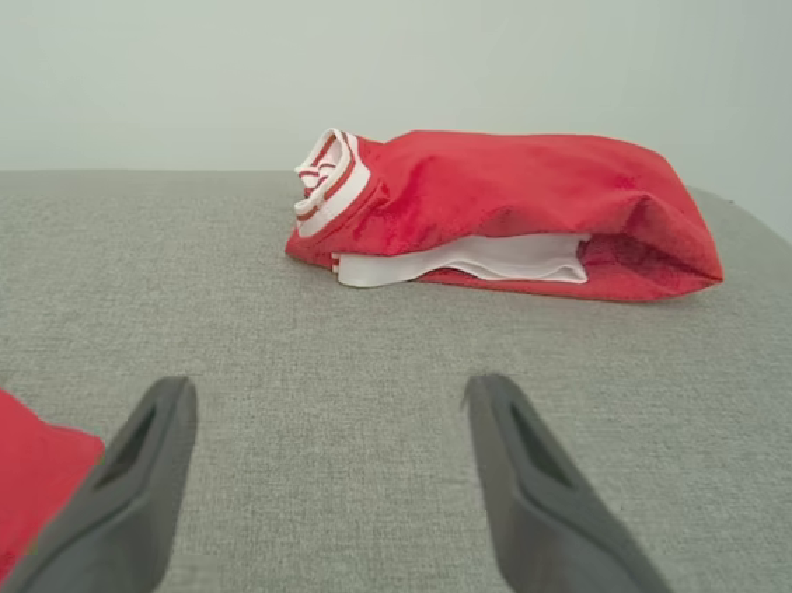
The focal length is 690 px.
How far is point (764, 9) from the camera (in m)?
0.573
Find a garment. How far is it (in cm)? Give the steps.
Location: (422, 192)
Edges: (303, 199), (703, 224)
Span in the image = √((703 - 303)² + (224 - 199)²) = 401 px
Actual span ≈ 18.5 cm
Distance from the camera = focal length × actual span / span in the image = 690 × 18.5 / 401 = 31.8 cm
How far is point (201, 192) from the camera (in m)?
0.421
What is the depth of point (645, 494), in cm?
24.0
